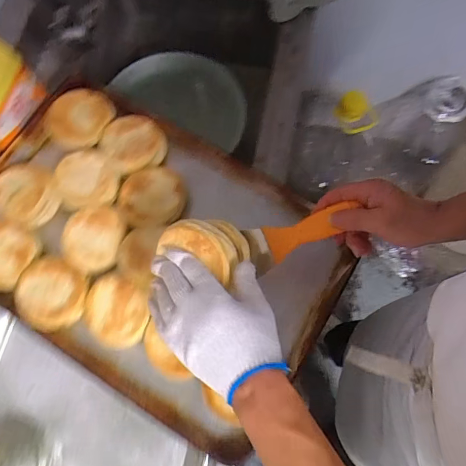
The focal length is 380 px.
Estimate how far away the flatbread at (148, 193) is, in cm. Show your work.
Edge pixels: (117, 197), (187, 197)
Physical size ≈ 11.5 cm
Size in the image = 187 - 117 = 70 px
Depth = focal length · physical size / size in the image = 380 · 11.5 / 70 = 62.4 cm
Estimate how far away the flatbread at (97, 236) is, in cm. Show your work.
Edge pixels: (93, 207), (93, 275)
Physical size ≈ 10.7 cm
Size in the image = 275 - 207 = 68 px
Depth = focal length · physical size / size in the image = 380 · 10.7 / 68 = 59.8 cm
